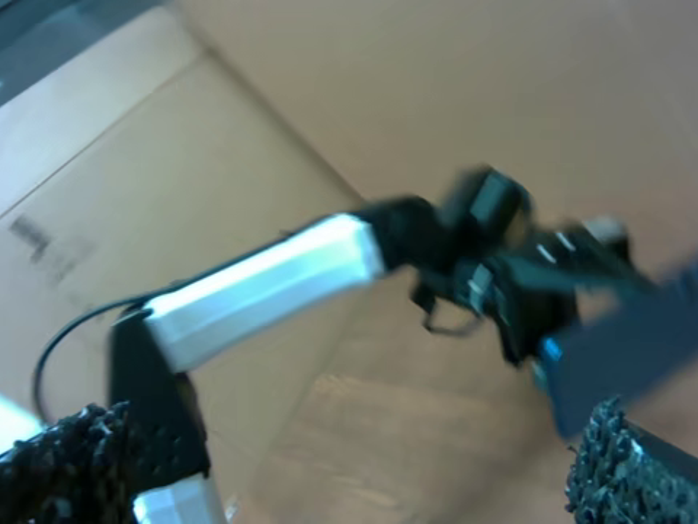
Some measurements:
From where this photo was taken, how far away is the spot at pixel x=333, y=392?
roughly 38.1 inches

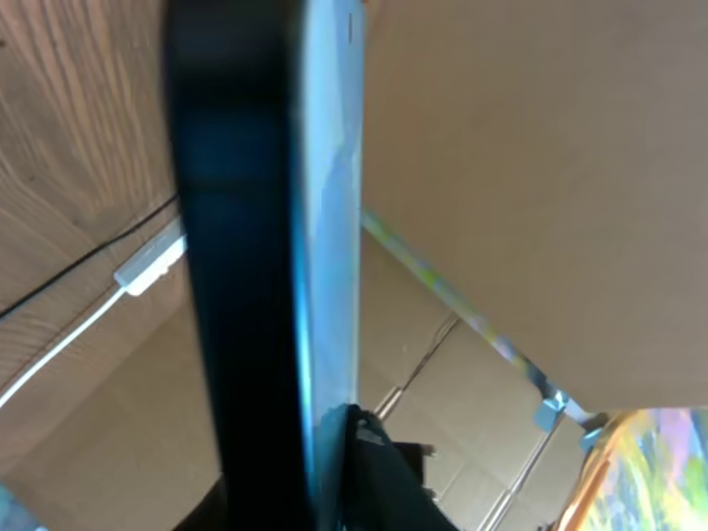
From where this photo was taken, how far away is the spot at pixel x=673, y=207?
roughly 22.5 inches

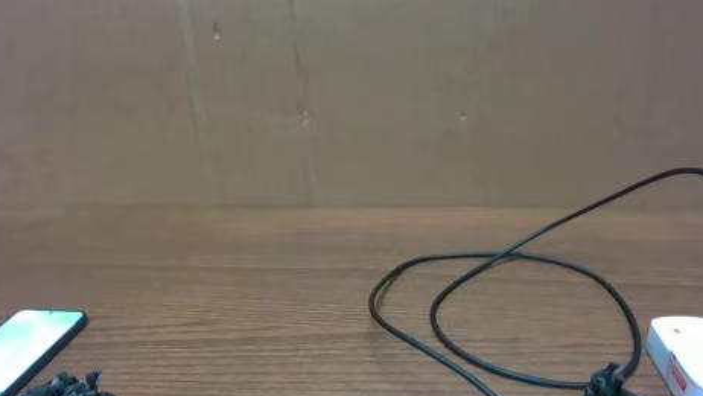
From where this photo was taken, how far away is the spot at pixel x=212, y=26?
roughly 23.5 inches

